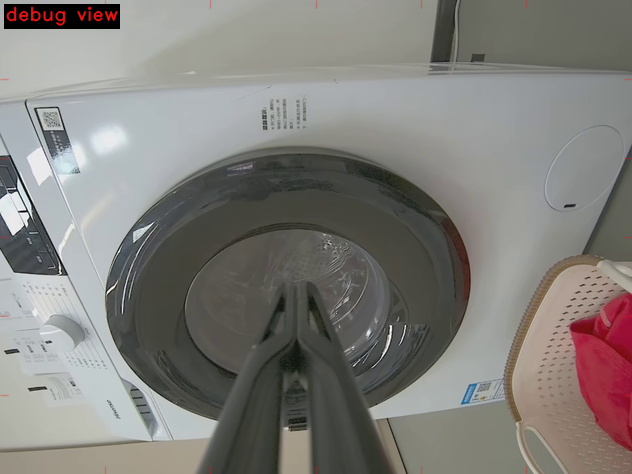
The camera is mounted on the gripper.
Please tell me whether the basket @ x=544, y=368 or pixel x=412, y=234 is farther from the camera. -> basket @ x=544, y=368
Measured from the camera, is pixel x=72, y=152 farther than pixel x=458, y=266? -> no
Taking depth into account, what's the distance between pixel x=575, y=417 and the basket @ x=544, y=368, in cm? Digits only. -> 8.0
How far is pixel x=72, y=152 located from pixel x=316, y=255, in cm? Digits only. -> 32.8
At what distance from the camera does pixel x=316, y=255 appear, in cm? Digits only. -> 47.8
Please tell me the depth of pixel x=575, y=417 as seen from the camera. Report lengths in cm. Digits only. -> 47.3
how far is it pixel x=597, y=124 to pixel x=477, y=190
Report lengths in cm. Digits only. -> 16.6
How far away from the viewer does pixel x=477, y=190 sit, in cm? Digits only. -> 44.0
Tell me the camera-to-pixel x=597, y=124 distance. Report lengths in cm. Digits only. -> 42.9
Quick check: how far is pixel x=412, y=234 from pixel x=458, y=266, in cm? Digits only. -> 8.6
